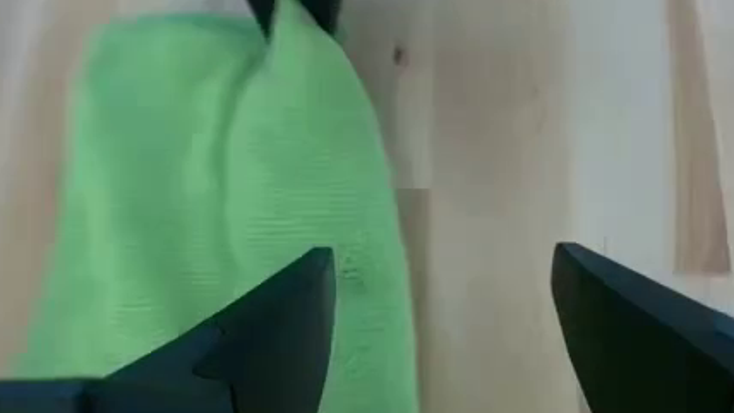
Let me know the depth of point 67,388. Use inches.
The estimated depth of point 67,388 from the camera is 1.5 inches.
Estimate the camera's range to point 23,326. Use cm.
The camera is separated from point 23,326 by 20.4 centimeters.
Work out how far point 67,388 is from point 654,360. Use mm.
As the crow flies, point 67,388 to point 654,360 is 66 millimeters.
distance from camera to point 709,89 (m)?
Along the camera's viewing axis, point 709,89 is 0.167 meters out.
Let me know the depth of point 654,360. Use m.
From the viewpoint of this photo, point 654,360 is 0.071 meters away.
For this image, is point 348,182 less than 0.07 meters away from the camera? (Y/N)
N
